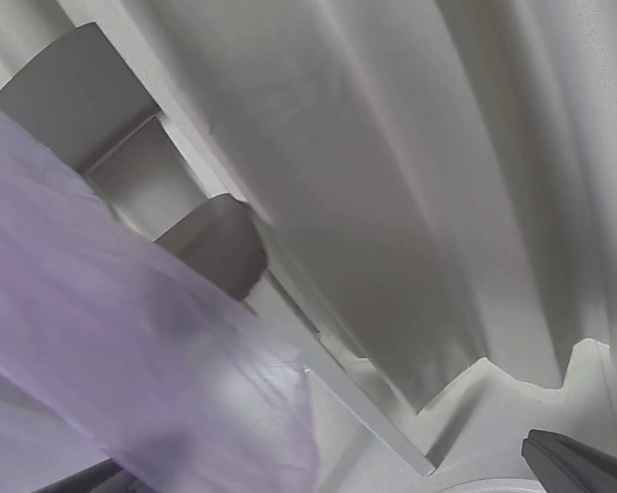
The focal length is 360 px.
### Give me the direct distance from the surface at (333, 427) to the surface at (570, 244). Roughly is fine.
It comes to 20in.

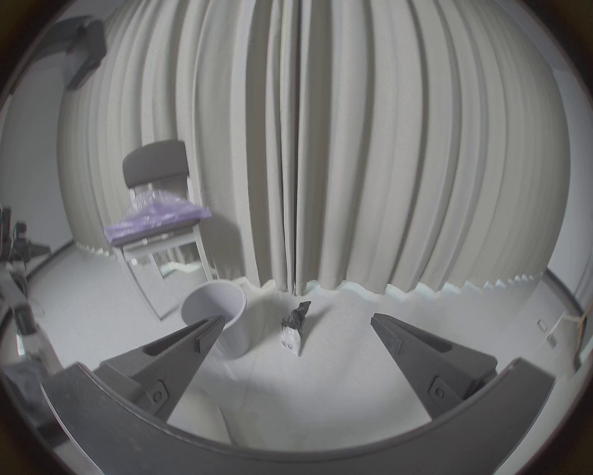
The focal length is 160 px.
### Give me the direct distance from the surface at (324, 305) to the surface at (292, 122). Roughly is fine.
It comes to 31in.

